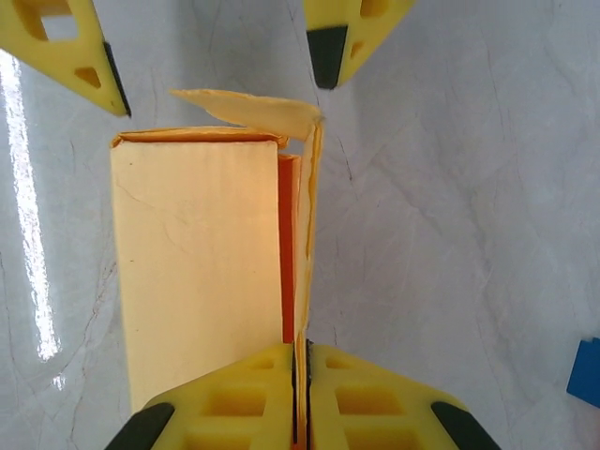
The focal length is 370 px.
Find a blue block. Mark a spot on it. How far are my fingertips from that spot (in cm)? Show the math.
Where the fingertips would meet: pixel (301, 365), depth: about 9.3 cm
Blue block: pixel (584, 382), depth: about 24.7 cm
Ahead = object depth - fingertip depth = 24.7 - 9.3 = 15.4 cm
Right of the fingertips: about 19.4 cm
Down from the fingertips: about 7.0 cm
Straight-line distance = sqrt(ahead^2 + right^2 + down^2) = sqrt(15.4^2 + 19.4^2 + 7.0^2) = 25.7 cm
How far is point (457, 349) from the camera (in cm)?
23.7
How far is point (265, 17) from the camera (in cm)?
20.5
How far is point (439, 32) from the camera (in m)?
0.228
